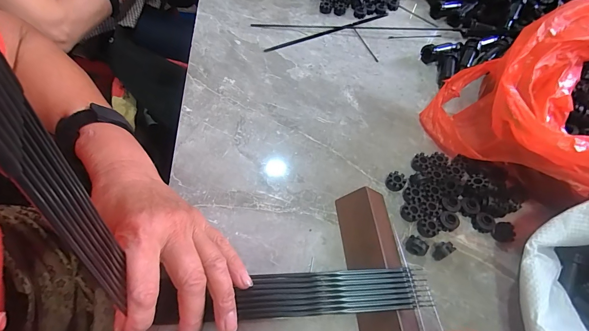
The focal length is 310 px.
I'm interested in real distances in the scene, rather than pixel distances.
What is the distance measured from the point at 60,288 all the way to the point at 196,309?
26.1 centimetres

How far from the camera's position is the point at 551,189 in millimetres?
318

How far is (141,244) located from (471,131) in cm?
33.9

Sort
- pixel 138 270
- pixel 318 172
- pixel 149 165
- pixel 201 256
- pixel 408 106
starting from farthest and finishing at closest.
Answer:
pixel 408 106, pixel 318 172, pixel 149 165, pixel 201 256, pixel 138 270

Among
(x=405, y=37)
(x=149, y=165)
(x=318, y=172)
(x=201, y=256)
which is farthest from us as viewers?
(x=405, y=37)

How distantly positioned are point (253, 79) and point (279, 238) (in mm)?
213

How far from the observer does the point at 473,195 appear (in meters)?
0.31

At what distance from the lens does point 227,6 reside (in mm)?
472

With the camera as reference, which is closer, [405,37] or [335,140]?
[335,140]

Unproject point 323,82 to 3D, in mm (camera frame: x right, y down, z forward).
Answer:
(39, -109, 402)

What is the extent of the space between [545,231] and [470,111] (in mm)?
148

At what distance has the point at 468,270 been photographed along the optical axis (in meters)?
0.28

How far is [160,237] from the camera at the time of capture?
221 millimetres

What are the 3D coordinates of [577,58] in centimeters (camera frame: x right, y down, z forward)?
(27.7, -10.5, 30.0)

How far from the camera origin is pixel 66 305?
0.36m

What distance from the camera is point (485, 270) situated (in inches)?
11.28

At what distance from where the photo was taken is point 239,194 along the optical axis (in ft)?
1.01

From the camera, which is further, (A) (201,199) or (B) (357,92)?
(B) (357,92)

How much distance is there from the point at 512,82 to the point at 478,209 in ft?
0.41

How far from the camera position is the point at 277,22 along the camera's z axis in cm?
45.4

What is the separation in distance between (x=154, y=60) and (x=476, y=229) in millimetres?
640

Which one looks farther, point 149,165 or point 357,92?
point 357,92

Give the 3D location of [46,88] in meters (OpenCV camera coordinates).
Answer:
(-0.244, -0.075, 0.302)
